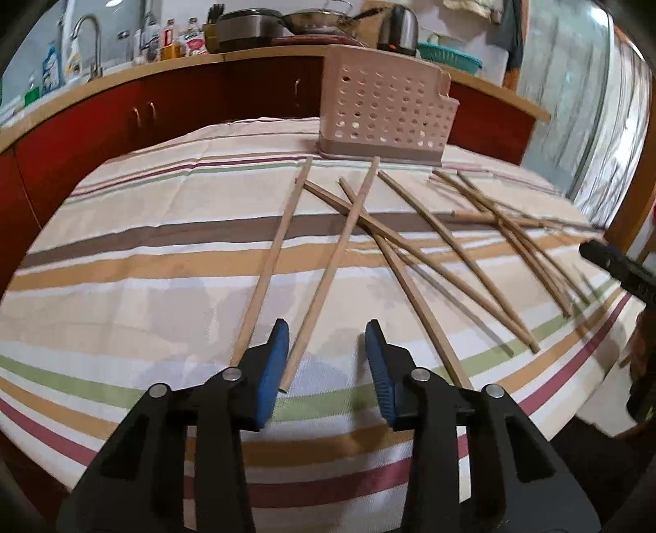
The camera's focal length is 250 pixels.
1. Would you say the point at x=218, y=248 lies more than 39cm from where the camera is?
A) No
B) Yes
A
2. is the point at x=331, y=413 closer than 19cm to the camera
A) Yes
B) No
A
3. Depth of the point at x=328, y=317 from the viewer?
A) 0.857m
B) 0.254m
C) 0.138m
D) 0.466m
C
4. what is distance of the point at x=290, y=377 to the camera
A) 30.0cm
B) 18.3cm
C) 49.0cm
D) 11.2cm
D
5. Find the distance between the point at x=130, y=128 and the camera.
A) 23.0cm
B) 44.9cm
B
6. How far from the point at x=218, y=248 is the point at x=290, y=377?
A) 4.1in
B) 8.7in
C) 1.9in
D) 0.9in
A
